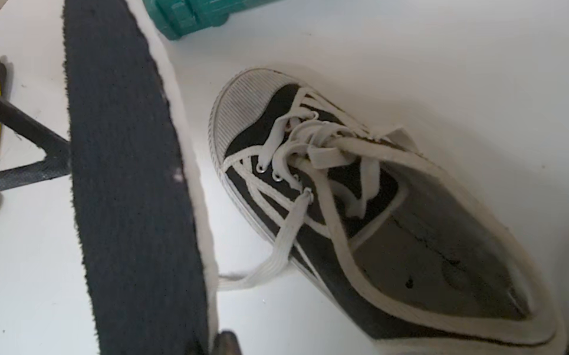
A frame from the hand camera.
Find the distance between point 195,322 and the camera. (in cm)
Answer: 8.7 centimetres
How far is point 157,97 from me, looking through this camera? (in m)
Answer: 0.088 metres
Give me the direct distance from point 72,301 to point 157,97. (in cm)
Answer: 27.7 centimetres
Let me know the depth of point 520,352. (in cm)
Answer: 17.2 centimetres
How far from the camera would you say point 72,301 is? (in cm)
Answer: 30.0 centimetres
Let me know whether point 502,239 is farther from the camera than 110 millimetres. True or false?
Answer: True
